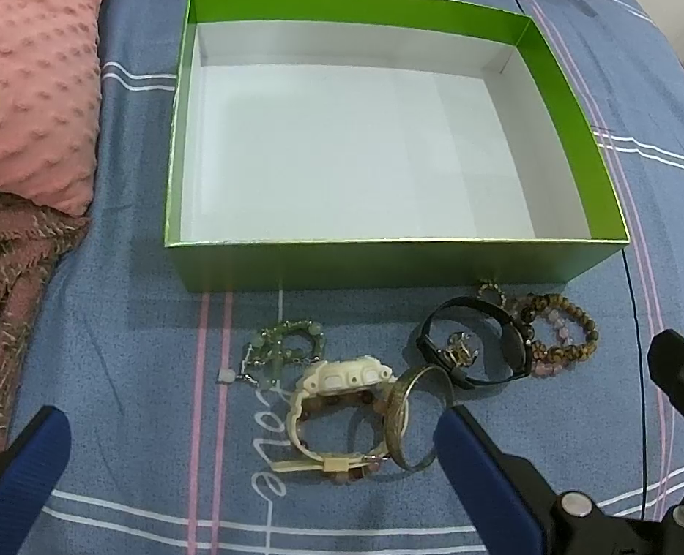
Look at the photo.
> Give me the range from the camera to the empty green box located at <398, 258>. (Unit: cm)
24.0 cm.
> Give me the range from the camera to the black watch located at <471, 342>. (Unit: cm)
28.7 cm.
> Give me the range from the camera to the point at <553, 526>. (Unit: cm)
7.2 cm.
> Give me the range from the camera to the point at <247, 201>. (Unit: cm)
29.0 cm.
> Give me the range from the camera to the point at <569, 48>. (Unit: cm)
42.8 cm.
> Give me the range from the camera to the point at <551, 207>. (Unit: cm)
32.8 cm.
